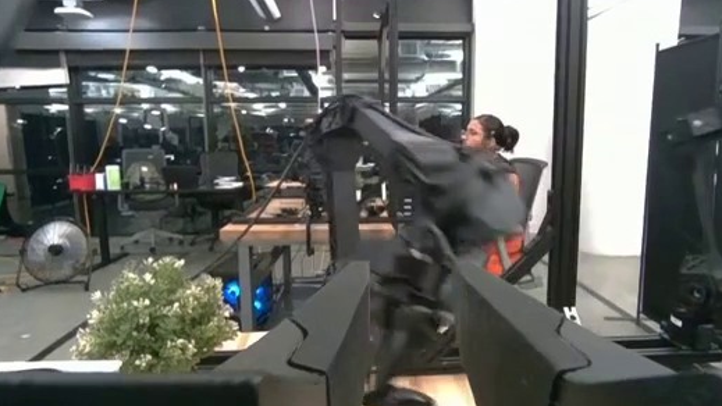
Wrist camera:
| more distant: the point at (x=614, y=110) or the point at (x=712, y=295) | the point at (x=614, y=110) |
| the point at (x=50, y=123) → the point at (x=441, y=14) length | 3.86 m |
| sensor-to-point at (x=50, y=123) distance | 4.29 m |
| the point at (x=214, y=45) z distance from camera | 4.27 m |
